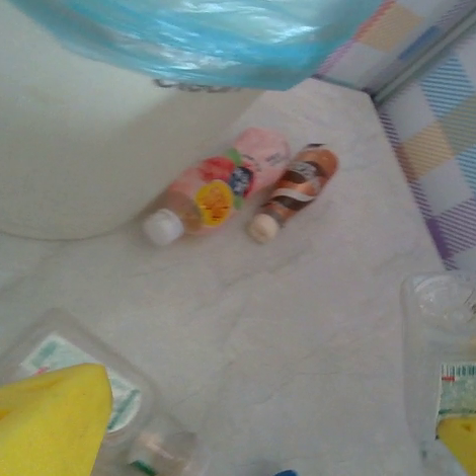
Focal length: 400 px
<question>If an outpainting tool extended the scene outward past the pink bottle near (207,194), away from the brown bottle near (314,166), which border would grow, left or right?</question>
<answer>left</answer>
<question>If the brown bottle near (314,166) were spun around to face directly away from the pink bottle near (207,194), which side of the picture would it be facing, right or left?</question>
<answer>right</answer>
